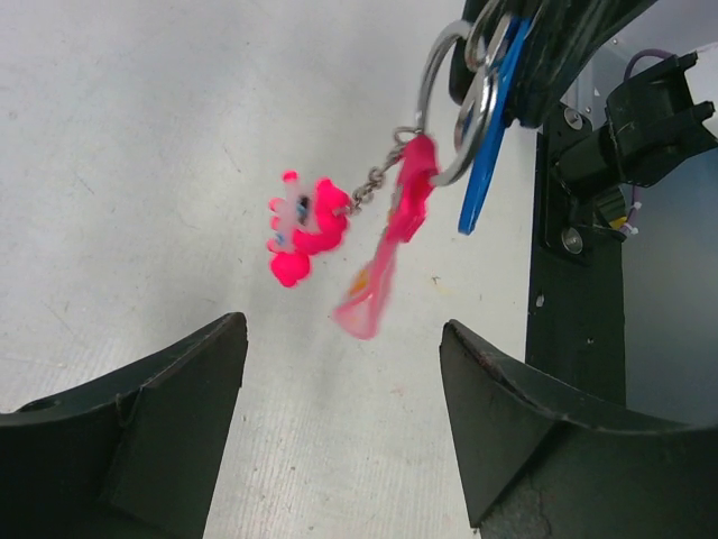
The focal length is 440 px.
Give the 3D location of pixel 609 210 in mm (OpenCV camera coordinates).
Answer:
(283, -71, 489)

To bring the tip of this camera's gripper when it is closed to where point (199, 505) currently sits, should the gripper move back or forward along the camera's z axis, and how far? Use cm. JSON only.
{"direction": "back", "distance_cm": 4.0}

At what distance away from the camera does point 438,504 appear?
32.6 cm

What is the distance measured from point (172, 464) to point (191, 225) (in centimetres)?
23.5

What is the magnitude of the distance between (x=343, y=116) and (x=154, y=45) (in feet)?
0.509

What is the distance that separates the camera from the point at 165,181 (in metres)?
0.303

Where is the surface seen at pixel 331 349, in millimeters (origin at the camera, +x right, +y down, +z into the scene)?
(-18, 55, 322)

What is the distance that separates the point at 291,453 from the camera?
29.1cm

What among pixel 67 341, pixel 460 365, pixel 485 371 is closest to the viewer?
pixel 485 371

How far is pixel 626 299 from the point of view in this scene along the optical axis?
0.481 metres

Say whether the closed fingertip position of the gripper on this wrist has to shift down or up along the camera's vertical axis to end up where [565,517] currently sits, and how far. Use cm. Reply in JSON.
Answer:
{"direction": "down", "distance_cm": 1.8}

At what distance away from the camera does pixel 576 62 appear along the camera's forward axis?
0.090m

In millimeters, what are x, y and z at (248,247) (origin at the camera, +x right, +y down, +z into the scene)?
(-77, -19, 316)

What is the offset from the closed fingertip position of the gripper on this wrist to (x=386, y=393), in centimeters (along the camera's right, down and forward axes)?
(2.7, 7.2, 18.2)

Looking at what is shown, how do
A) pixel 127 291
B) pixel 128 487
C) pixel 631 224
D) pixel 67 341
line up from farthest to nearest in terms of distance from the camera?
pixel 631 224 → pixel 127 291 → pixel 67 341 → pixel 128 487

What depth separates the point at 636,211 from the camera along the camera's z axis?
524 millimetres

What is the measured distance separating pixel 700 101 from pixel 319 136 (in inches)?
11.91

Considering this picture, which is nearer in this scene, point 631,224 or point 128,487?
point 128,487

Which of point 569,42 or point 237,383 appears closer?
point 569,42

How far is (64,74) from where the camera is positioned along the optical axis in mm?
293

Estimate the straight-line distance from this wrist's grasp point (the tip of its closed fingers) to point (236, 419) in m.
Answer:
0.170

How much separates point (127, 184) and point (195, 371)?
0.235 meters

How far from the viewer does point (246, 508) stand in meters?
0.271

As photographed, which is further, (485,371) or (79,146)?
(79,146)

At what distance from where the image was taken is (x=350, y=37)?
412 mm

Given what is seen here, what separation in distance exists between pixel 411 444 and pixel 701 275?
1.574 feet

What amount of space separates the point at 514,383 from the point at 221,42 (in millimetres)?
364
